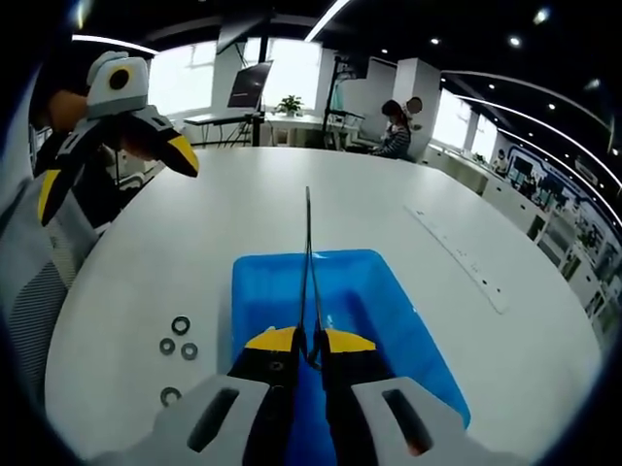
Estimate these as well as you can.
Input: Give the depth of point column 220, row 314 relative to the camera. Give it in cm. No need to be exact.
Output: About 16 cm
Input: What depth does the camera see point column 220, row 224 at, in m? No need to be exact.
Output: About 0.27 m
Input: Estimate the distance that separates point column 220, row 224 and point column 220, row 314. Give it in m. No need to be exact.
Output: About 0.15 m
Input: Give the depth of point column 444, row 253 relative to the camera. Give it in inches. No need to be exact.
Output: About 11 in
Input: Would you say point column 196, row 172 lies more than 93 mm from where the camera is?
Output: Yes
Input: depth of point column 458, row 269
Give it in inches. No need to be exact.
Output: About 10 in
